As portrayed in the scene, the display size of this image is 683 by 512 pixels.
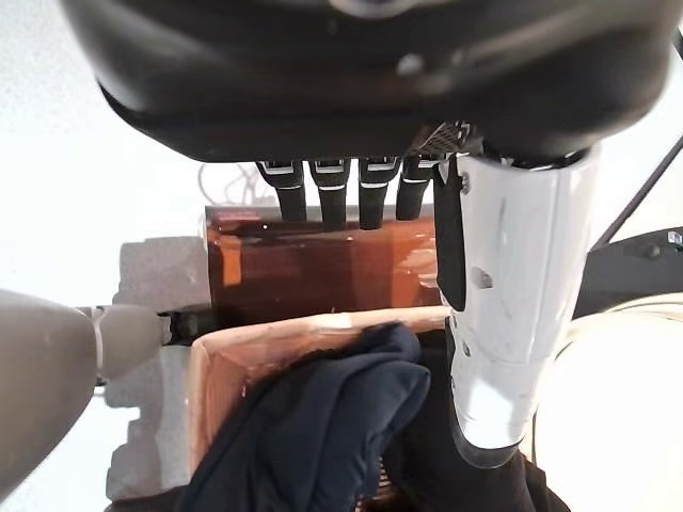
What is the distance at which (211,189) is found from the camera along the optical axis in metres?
0.486

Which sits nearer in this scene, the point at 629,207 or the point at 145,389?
the point at 145,389

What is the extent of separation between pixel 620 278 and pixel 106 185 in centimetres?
59.1

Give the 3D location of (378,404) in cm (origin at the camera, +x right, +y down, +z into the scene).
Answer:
(1.5, 8.5, 19.1)

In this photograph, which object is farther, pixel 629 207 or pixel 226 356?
pixel 629 207

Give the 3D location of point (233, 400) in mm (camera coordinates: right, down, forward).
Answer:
(-82, 103, 238)

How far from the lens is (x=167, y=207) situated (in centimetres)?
46.9

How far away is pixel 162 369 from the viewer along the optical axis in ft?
1.509

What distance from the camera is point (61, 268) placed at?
0.440m

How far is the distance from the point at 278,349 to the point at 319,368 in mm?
34

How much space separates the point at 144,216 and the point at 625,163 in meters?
0.815

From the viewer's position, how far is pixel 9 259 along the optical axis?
43.1 centimetres

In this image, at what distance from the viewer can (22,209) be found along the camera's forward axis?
17.14 inches

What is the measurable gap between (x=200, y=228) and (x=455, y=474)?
42.1 centimetres

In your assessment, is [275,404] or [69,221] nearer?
[275,404]

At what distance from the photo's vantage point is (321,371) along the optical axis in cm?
21.7

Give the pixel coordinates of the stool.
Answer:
[321,268]

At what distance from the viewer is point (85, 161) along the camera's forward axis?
0.450m
